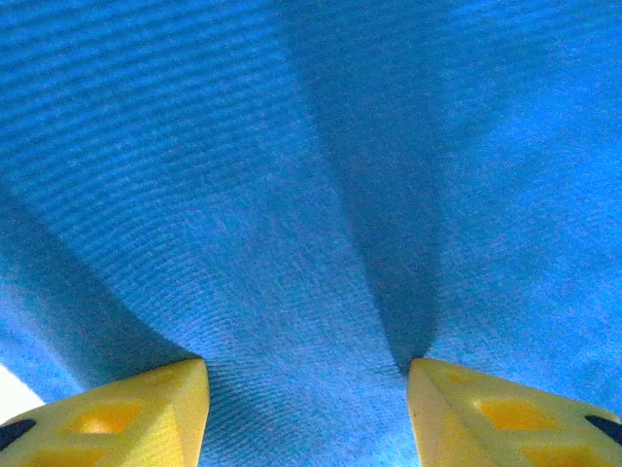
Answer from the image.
What is the distance between the camera and the surface at <535, 303>? Answer in cm.
Answer:
about 9.6 centimetres
How far back from the lens is the surface at <43, 290>? Answer in cm.
Answer:
about 7.0 centimetres
Hey, which is nearer the camera, the surface at <326, 237> or the surface at <42, 18>?
Answer:
the surface at <42, 18>
Quick one: depth of the surface at <201, 238>? Answer in cm.
Answer:
about 7.2 centimetres
the camera and the surface at <270, 245> less than 3 centimetres apart? Answer yes or no.
Answer:
no
how far away is the surface at <424, 50> from the camera in this shot
Answer in cm.
Answer:
about 6.0 centimetres
I want to know how far the surface at <42, 18> is from the surface at <201, 238>. Answer in cm.
Answer:
about 4.0 centimetres
The surface at <535, 303> to the surface at <43, 290>, how far? Answer in cm.
Answer:
about 11.0 centimetres
